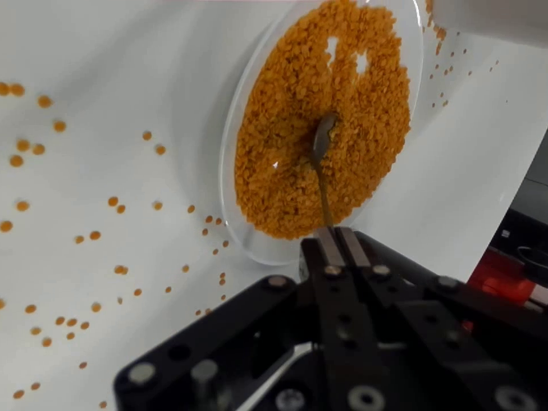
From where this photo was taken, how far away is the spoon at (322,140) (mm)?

245 mm, roughly.

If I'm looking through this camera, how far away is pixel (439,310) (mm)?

Around 102 mm.

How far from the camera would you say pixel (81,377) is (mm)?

Approximately 209 mm.

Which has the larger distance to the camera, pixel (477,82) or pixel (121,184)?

The farther one is pixel (477,82).

